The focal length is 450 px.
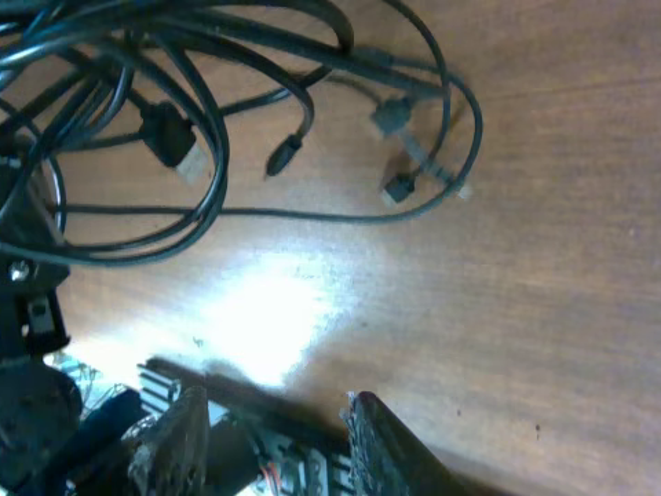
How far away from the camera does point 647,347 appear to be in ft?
0.80

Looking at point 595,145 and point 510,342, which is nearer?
point 595,145

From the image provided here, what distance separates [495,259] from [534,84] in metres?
0.10

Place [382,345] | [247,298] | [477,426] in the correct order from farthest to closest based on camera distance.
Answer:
[247,298] → [382,345] → [477,426]

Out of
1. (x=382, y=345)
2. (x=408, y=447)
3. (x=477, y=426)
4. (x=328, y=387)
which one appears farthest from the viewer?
(x=328, y=387)

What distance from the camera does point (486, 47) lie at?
257mm

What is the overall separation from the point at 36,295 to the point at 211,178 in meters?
0.26

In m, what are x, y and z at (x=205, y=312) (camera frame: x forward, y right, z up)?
(0.461, -0.132, -0.068)

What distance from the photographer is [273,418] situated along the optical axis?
41.7 cm

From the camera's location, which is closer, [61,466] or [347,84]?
[61,466]

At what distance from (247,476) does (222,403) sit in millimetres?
94

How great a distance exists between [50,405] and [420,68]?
295 millimetres

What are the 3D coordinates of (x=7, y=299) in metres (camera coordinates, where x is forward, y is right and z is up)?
(0.166, -0.130, -0.021)

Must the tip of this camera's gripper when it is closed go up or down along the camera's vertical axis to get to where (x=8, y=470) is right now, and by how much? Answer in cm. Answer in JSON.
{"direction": "down", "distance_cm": 8.7}

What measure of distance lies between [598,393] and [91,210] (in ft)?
1.90

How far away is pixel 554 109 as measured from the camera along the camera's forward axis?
0.24 m

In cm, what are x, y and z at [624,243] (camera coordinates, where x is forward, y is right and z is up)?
(24.0, 14.7, 0.2)

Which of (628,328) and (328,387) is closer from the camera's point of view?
(628,328)

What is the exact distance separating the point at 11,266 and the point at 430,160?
0.23 m

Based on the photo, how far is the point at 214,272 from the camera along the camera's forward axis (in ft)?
1.44

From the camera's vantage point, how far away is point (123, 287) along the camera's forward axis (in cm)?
56.0

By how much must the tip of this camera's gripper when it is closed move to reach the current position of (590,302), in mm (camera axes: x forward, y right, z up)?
(160, 149, 5)

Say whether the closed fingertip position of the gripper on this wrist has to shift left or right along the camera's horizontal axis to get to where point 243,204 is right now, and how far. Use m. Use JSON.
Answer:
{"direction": "left", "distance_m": 0.069}

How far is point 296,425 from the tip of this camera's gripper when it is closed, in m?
0.34

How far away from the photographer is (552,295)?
265 millimetres

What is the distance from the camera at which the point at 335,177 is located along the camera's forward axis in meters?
0.33

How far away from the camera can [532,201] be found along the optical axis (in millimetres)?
260
